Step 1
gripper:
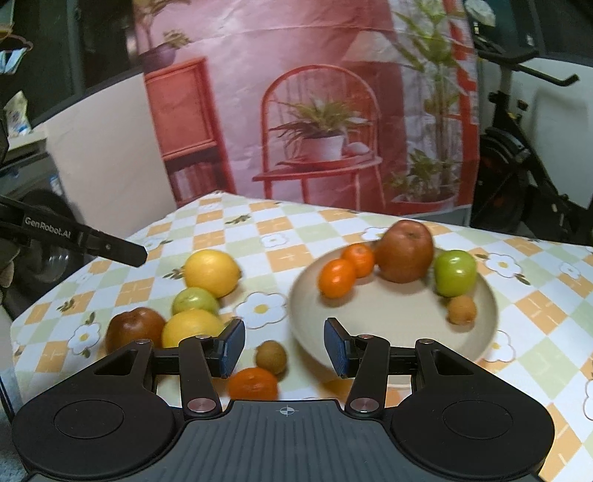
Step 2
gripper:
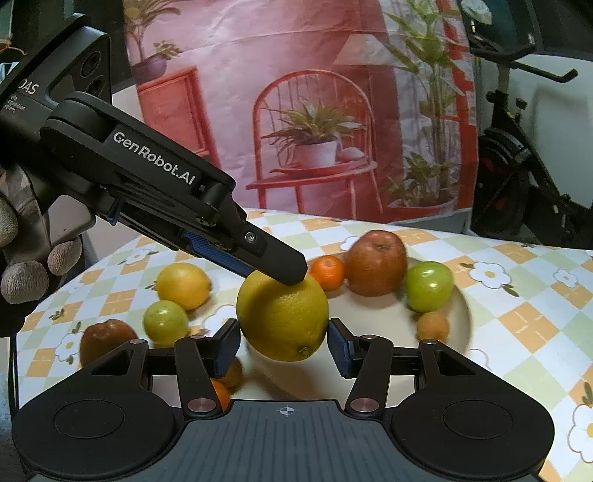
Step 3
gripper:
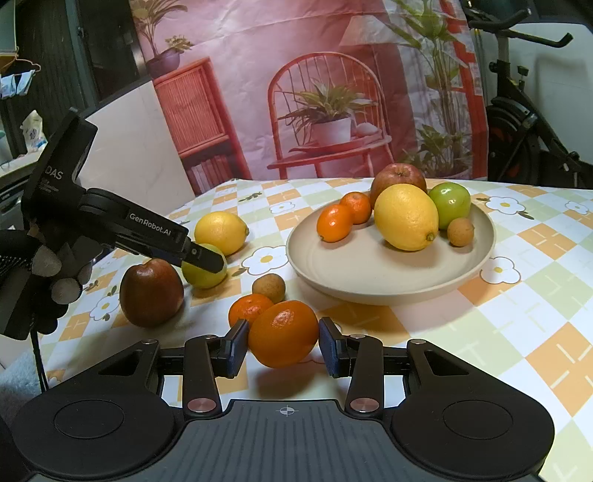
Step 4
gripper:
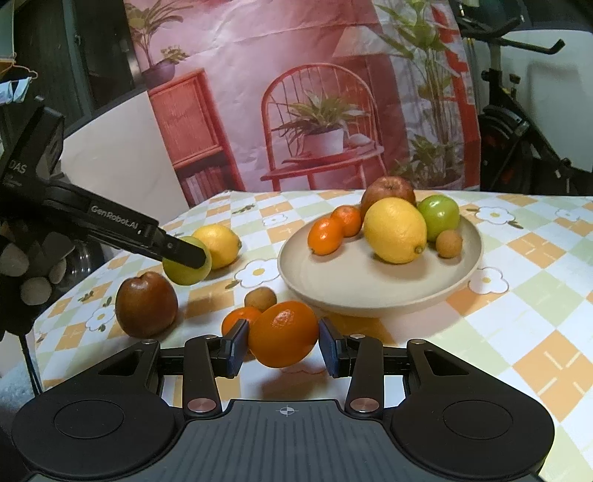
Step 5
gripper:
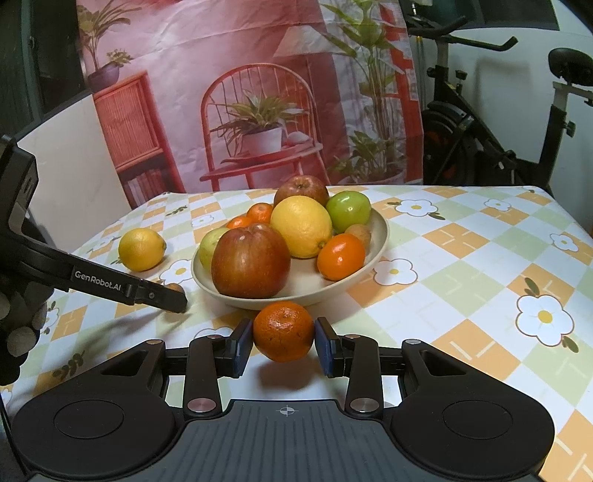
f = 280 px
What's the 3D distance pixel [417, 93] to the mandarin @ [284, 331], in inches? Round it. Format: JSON {"value_in": 49}
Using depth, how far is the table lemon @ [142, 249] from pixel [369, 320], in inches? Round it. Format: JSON {"value_in": 10}
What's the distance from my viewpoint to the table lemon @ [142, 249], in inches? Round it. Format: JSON {"value_in": 12}
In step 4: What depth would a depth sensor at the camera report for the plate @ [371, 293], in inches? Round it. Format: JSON {"value_in": 9}
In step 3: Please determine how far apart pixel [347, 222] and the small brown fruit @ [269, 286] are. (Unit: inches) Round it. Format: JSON {"value_in": 4}
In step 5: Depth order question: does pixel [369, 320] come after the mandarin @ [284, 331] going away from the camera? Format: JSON {"value": true}
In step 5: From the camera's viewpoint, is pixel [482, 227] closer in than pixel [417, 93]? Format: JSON {"value": true}
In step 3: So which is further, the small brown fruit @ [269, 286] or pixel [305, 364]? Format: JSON {"value": "small brown fruit @ [269, 286]"}
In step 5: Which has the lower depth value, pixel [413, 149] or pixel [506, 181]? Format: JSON {"value": "pixel [506, 181]"}
